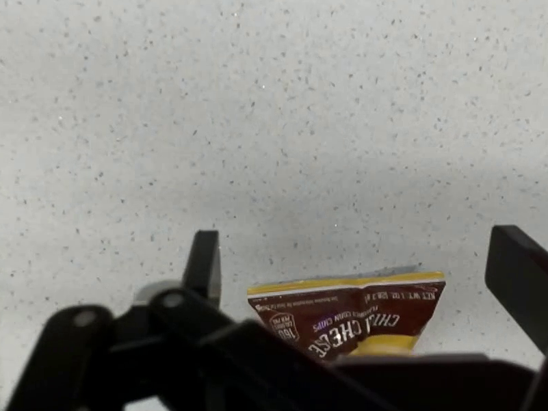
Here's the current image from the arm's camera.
1. How far away from the viewer does the surface at column 293, row 187 sit?
A: 19.2 in
B: 28.8 in
C: 43.2 in
D: 12.8 in
D
2. The surface at column 519, row 383 or the surface at column 16, row 332, farther from camera?
A: the surface at column 519, row 383
B: the surface at column 16, row 332
B
3. In this image, is the surface at column 215, row 124 over 7 in away from the camera?
A: Yes
B: No
A
